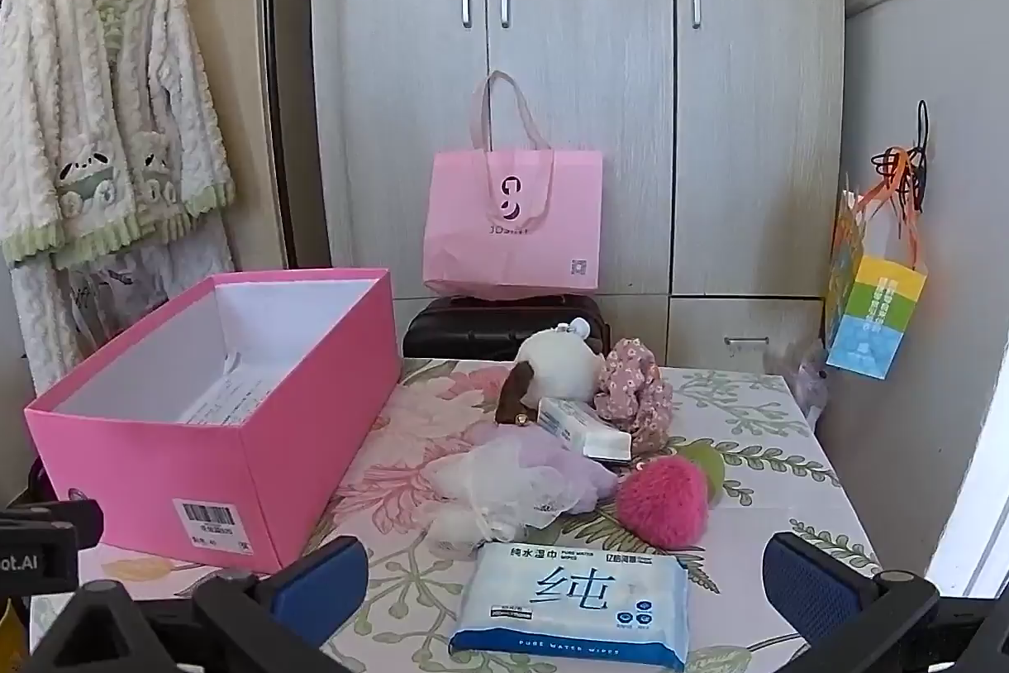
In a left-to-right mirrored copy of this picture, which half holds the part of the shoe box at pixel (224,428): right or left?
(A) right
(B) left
A

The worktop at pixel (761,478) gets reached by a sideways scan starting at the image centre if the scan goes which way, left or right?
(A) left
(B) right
B

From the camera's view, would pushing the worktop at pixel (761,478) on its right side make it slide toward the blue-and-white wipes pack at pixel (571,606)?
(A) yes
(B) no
A

